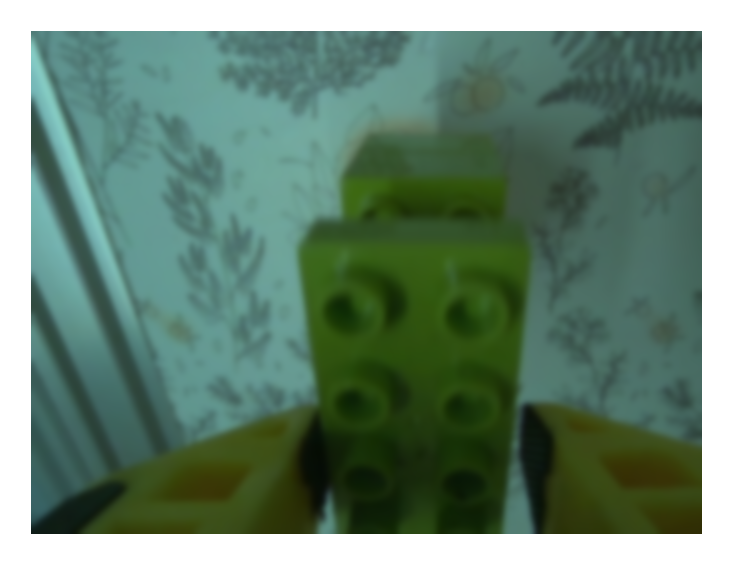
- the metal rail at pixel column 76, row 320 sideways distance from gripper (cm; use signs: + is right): -14.9
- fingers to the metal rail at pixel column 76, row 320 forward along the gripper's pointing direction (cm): 10.3
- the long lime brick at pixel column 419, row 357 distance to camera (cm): 7.6
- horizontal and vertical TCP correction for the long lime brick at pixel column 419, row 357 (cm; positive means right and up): (-0.1, 2.4)
